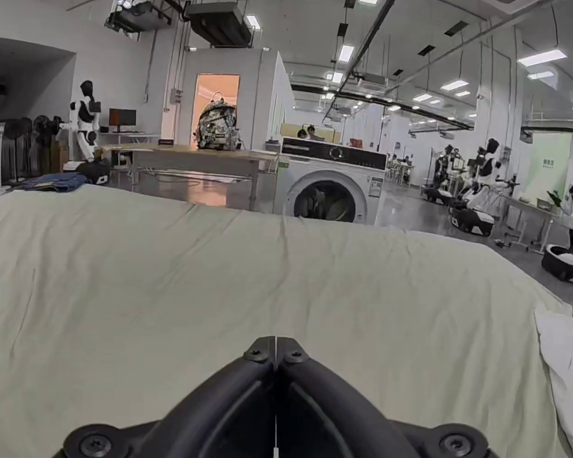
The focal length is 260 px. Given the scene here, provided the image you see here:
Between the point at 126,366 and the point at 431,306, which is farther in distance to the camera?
the point at 431,306

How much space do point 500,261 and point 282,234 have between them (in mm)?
792

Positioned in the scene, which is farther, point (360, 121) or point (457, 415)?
point (360, 121)

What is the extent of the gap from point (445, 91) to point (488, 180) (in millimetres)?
4765

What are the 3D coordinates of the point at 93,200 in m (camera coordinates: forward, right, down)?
(0.742, -0.673, -0.098)

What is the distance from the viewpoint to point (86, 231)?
1.701ft

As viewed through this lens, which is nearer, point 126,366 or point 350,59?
point 126,366

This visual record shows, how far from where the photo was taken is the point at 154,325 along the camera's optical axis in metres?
0.31

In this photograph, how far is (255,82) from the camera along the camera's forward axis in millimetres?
5703

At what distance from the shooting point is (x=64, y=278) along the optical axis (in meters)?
0.34

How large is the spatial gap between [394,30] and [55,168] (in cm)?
906.1

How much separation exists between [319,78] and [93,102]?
6.43m

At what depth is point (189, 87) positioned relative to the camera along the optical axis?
18.864 ft

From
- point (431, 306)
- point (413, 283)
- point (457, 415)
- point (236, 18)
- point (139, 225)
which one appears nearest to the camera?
point (457, 415)

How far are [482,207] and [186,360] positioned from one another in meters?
4.99

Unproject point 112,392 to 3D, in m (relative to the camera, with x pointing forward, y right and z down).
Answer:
(0.200, -0.183, 0.177)

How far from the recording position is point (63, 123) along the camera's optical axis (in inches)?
102.21

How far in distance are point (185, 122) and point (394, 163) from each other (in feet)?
18.76

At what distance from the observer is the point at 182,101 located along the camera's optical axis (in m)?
5.87

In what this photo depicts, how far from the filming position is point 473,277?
57.6 centimetres

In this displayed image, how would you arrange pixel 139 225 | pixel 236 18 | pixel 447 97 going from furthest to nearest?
1. pixel 447 97
2. pixel 236 18
3. pixel 139 225

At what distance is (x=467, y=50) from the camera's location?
494.4cm

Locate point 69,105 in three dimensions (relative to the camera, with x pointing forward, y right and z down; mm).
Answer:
(3272, -3930, -2264)
